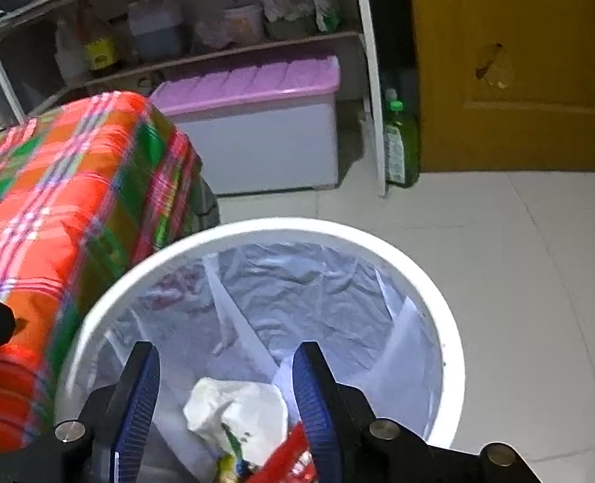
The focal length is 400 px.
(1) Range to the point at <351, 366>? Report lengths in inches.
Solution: 14.0 in
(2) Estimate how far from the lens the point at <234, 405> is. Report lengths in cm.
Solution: 31.4 cm
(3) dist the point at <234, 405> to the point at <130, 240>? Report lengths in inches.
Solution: 6.9 in
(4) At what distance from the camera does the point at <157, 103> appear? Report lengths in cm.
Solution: 101.9 cm
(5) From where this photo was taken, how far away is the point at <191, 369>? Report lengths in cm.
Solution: 33.4 cm
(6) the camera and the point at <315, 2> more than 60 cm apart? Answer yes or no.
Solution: yes
